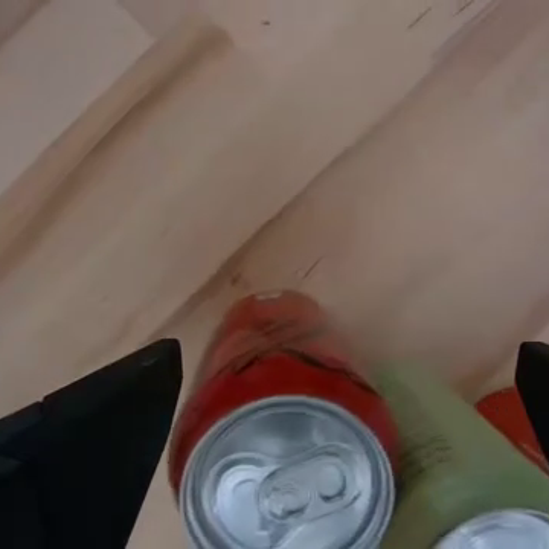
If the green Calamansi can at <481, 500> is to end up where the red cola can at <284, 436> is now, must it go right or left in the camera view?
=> left
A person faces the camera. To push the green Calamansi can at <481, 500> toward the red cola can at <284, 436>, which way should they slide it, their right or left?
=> right
